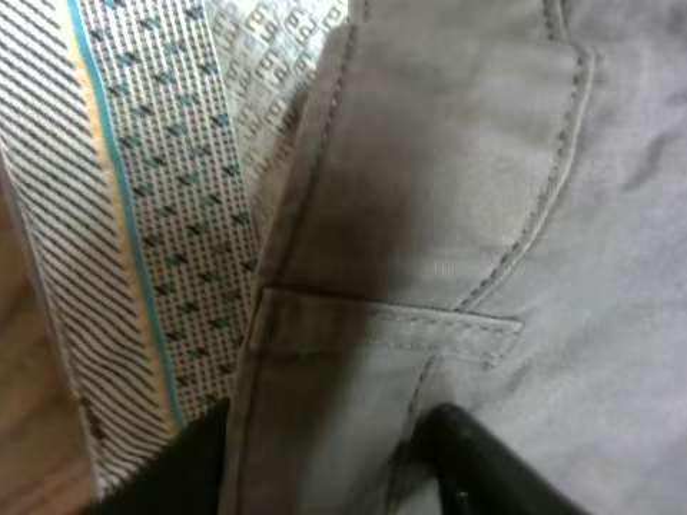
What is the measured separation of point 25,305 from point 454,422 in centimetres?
9.1

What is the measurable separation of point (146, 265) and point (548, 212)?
3.41 inches

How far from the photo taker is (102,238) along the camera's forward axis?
0.319 feet

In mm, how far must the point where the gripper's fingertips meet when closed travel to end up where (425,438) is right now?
20

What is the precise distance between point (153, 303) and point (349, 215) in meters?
0.047

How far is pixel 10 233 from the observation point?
0.312 feet

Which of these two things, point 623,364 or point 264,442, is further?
point 623,364

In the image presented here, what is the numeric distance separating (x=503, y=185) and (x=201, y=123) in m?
0.064

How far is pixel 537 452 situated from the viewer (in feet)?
0.370

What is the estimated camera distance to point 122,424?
0.104 metres

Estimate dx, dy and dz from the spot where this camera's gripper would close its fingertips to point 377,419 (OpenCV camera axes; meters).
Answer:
(0.008, -0.001, 0.000)

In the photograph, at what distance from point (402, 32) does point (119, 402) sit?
0.100 meters

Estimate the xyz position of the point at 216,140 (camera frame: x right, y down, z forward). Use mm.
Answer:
(-26, -24, 97)

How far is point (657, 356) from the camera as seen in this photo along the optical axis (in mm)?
113

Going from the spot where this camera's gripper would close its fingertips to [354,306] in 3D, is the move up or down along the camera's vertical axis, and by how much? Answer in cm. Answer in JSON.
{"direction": "up", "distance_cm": 2.4}

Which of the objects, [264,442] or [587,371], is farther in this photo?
[587,371]

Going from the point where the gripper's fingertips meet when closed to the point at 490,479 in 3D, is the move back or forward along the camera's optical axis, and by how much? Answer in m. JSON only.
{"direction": "back", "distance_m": 0.030}

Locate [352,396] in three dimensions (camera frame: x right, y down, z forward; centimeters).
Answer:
(0.2, 2.8, 9.3)

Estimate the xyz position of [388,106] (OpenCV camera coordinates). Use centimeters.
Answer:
(0.9, -3.0, 9.2)

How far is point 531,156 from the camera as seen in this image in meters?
0.097

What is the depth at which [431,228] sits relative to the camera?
9.4cm

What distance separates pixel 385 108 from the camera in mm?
92

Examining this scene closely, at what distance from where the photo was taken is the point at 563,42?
0.316ft
